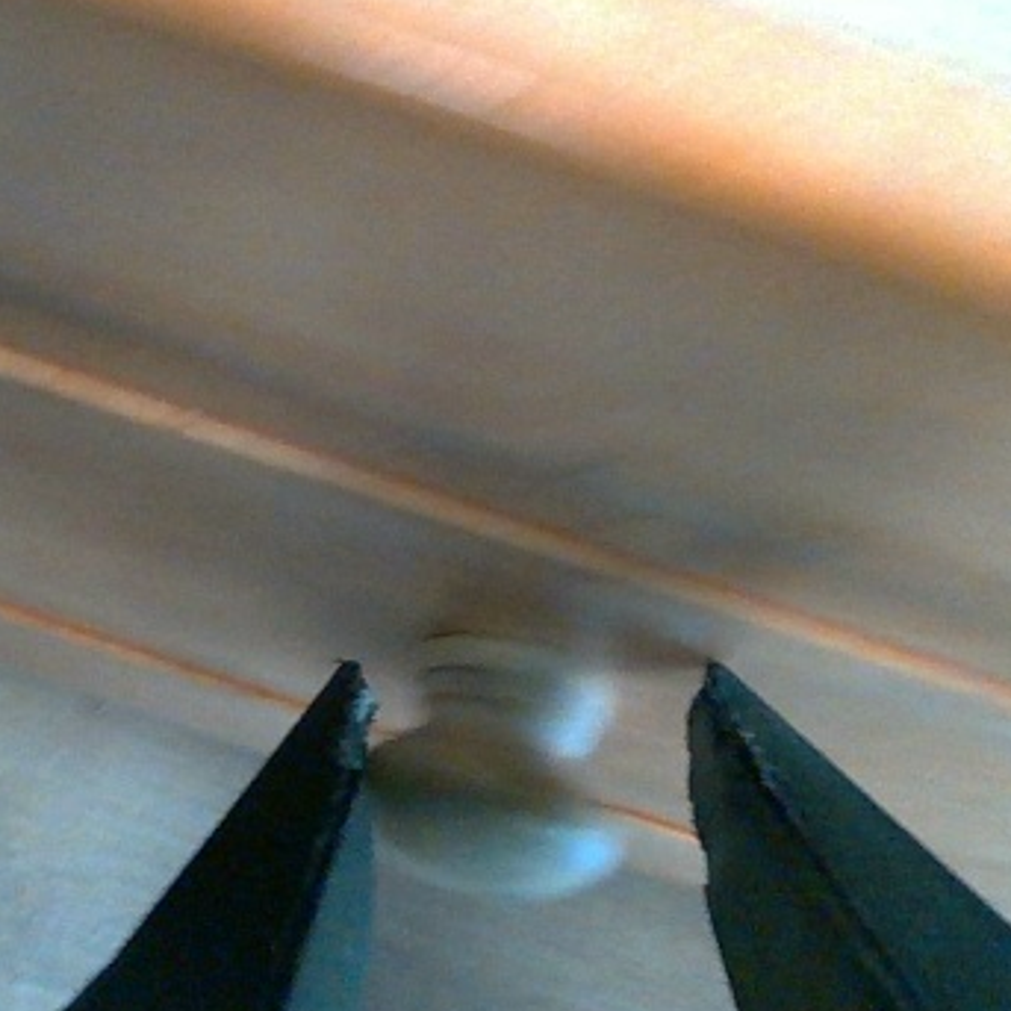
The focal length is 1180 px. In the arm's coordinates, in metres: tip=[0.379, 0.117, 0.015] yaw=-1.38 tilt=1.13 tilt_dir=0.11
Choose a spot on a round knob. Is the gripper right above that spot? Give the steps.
Round knob: pixel (499, 764)
Going straight down, the gripper lands at: (509, 693)
Error right in the image ~ -0.003 m
Error up in the image ~ -0.011 m
Image right, in the arm's axes = (cos(yaw), sin(yaw)) = (cos(-1.38), sin(-1.38)) = (0.190, -0.982)
Image up, in the arm's axes = (-sin(yaw), cos(yaw)) = (0.982, 0.190)
Move = error right * image right + error up * image up = -0.003 * (0.190, -0.982) + (-0.011) * (0.982, 0.190) = (-0.011, 0.001) m
New position = tip + move = (0.379, 0.117) + (-0.011, 0.001) = (0.368, 0.118) m
Distance to move = sqrt((-0.011)**2 + 0.001**2) = 0.011 m
Lined up (within 0.02 m)? 0.011 < 0.02, so yes
